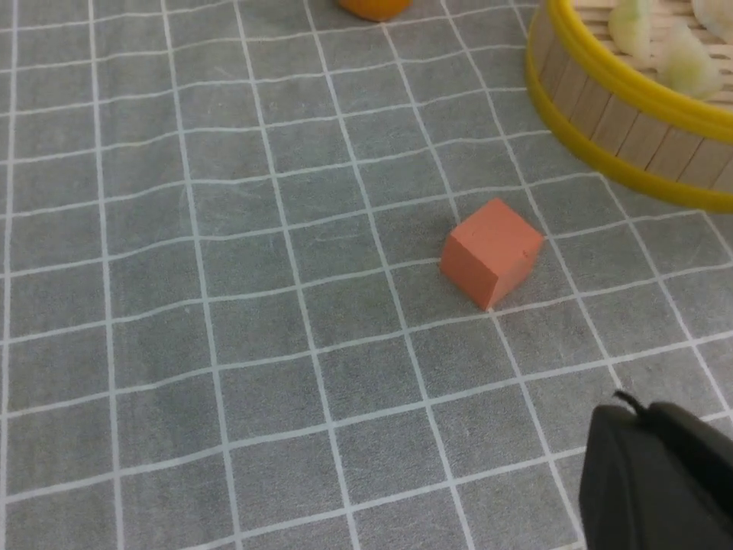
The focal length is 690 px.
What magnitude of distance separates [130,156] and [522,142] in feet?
0.766

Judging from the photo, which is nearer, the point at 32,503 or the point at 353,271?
the point at 32,503

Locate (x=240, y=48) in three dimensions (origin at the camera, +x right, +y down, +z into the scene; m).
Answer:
(-0.083, -0.148, 0.454)

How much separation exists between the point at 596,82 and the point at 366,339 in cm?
19.3

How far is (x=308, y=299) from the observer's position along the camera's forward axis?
0.354 m

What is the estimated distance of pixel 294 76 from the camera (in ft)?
1.459

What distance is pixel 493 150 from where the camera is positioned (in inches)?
16.52

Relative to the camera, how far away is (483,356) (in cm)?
34.3

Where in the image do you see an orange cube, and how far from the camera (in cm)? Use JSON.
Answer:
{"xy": [491, 251], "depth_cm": 33.6}

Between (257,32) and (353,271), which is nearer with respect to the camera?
(353,271)

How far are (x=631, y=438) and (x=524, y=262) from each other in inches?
9.77

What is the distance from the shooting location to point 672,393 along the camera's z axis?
0.339m

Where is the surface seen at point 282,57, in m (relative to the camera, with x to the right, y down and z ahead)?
(-0.055, -0.142, 0.453)

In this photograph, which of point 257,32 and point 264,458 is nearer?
point 264,458

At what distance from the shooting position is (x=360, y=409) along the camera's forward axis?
32.3 centimetres

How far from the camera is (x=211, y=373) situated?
328mm

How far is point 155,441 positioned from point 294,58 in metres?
0.265

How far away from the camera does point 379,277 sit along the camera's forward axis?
1.195 feet
